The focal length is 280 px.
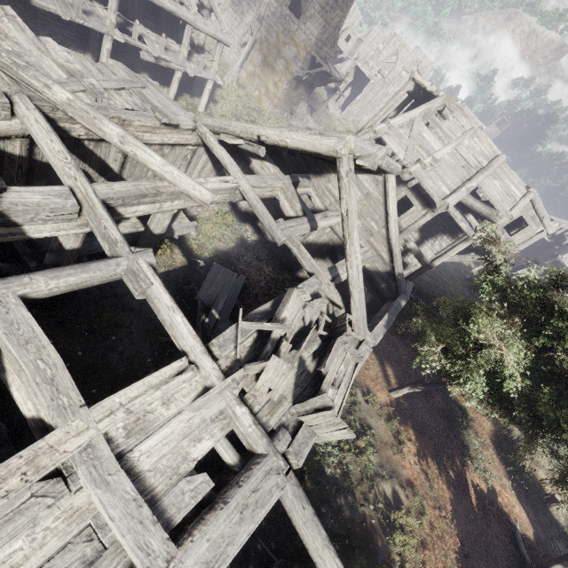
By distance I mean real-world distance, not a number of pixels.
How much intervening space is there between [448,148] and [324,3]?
1853 centimetres

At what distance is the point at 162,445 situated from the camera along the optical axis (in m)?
4.35

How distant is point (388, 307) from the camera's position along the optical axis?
10.9m

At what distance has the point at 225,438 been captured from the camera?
496 centimetres

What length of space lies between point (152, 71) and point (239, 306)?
1833 cm

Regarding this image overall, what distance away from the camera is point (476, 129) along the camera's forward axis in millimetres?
15414

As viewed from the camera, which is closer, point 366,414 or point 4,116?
point 4,116

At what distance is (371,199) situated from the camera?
38.6 ft

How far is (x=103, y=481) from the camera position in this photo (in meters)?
3.65

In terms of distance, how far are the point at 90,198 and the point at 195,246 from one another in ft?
23.7

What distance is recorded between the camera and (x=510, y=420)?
831 cm

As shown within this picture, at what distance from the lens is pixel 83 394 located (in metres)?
7.26

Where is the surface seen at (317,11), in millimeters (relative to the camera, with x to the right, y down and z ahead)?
(2723, -22254, 23234)

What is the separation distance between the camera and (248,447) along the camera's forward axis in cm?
507

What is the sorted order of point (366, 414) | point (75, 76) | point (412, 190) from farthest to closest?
point (412, 190) → point (366, 414) → point (75, 76)

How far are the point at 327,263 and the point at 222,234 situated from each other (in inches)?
220

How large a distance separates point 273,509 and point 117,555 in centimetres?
501

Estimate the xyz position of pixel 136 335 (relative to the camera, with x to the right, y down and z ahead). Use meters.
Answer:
(-4.65, 1.61, 8.94)

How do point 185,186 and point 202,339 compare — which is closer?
point 185,186

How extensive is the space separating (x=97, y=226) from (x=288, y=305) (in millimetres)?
4186

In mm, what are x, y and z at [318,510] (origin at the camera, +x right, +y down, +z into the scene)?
(936, 6210, 7777)

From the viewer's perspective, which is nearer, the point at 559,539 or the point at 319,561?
the point at 319,561

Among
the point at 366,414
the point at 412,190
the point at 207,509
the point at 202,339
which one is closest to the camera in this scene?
the point at 207,509
